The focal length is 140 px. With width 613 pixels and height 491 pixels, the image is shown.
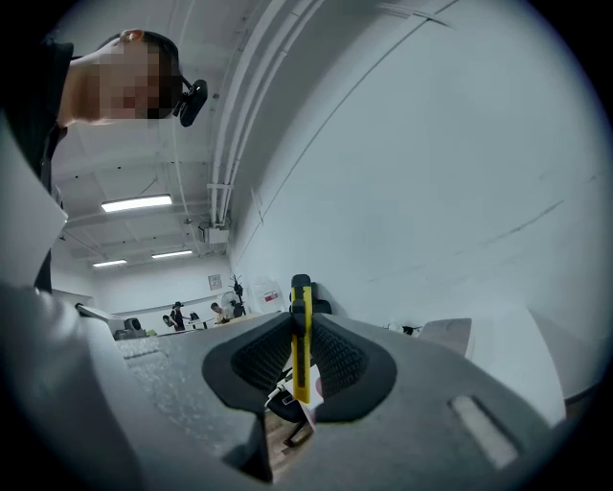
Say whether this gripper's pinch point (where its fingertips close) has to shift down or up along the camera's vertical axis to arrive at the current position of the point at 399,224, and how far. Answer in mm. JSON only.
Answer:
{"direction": "up", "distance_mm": 148}

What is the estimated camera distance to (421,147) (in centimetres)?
48.8

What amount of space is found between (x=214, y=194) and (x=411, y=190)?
2.618 m

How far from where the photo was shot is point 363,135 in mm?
711

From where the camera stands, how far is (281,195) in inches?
61.91

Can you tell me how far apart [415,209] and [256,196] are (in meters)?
2.160

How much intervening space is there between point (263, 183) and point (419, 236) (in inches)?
75.54

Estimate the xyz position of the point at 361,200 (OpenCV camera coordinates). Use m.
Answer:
(0.341, -0.254, 0.807)

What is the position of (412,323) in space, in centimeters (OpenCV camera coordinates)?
(56.8, 41.9, 60.0)

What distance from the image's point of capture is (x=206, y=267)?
5.873 m

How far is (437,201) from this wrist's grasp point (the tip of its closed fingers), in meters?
0.741

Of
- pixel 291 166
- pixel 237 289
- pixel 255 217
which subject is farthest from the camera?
pixel 237 289

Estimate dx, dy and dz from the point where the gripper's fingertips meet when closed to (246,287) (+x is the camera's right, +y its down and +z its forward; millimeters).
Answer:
(-1587, 1154, 3678)

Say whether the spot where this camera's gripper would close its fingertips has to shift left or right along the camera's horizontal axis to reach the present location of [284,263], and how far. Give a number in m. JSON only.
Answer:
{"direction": "left", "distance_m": 0.221}

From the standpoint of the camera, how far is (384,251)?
72.8 centimetres

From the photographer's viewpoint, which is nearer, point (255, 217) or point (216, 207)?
point (255, 217)

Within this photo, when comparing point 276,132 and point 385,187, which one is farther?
point 276,132

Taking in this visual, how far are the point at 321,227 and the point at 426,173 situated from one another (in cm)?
77.2

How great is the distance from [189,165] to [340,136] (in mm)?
2962

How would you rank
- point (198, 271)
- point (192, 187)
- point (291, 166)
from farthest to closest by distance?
1. point (198, 271)
2. point (192, 187)
3. point (291, 166)

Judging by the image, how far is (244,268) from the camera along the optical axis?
3.610 meters

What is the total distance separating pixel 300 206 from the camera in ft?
4.303

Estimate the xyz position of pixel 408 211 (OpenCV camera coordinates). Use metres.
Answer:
(0.503, -0.156, 0.602)

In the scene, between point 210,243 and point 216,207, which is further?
point 210,243

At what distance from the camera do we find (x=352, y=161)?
807 millimetres

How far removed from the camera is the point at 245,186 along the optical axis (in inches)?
102.65

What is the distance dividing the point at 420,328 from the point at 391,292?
255 mm
